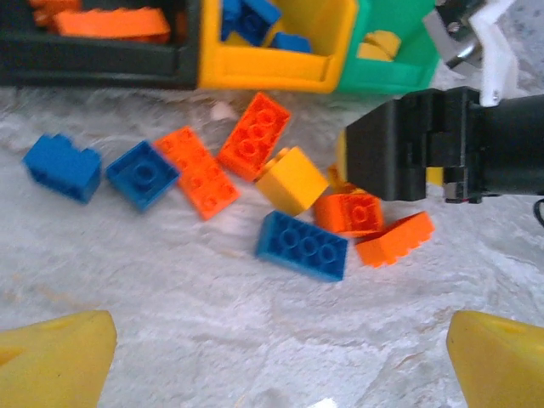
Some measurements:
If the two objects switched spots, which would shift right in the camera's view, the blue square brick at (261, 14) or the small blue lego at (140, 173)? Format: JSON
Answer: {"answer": "the small blue lego"}
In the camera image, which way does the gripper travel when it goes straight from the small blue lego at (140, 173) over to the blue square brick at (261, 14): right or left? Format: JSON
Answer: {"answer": "right"}
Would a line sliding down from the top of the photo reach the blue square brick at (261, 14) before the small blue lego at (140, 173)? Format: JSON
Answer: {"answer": "yes"}
